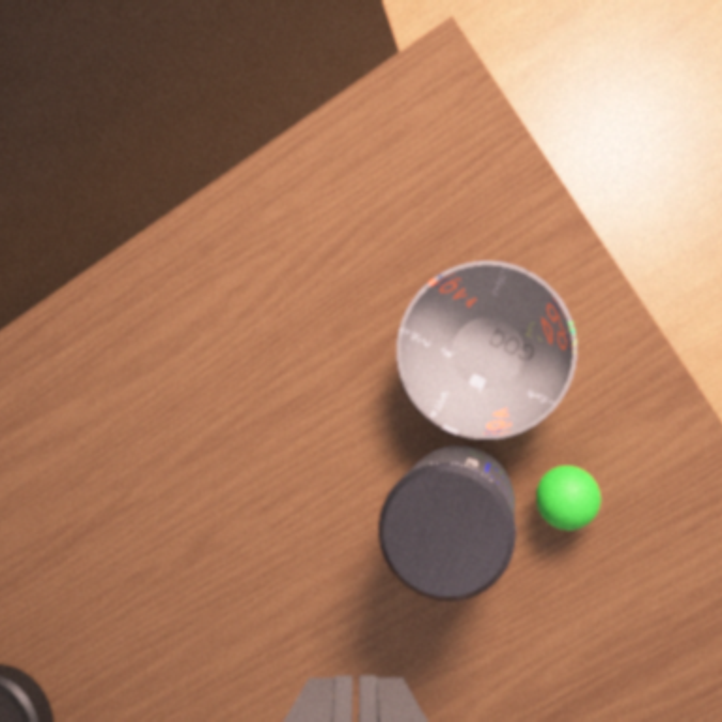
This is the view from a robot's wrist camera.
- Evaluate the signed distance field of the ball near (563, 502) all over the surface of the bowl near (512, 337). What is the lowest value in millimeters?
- 38 mm
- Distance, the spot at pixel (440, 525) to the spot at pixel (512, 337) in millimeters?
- 154 mm
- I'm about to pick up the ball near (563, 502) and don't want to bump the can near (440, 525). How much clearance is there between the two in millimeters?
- 13 mm
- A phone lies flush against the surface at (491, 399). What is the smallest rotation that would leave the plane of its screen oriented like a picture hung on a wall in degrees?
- 42°
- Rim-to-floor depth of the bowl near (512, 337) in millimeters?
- 47 mm
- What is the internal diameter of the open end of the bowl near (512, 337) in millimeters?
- 104 mm
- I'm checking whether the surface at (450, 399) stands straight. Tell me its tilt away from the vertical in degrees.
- 36°
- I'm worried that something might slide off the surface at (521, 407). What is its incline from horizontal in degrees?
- 57°
